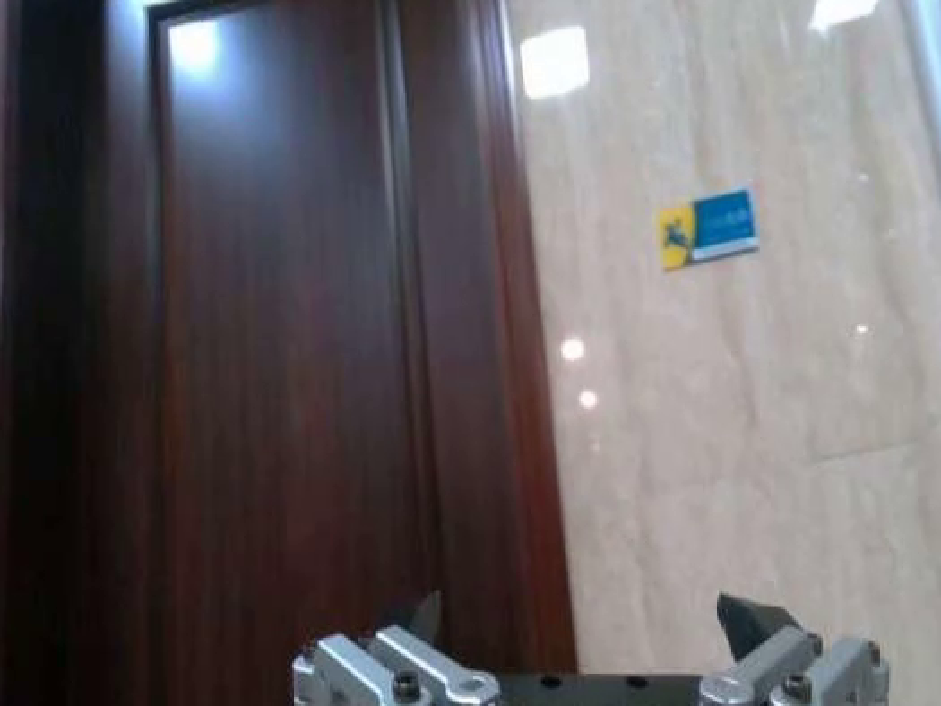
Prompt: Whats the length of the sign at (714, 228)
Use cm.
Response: Approximately 12.3 cm

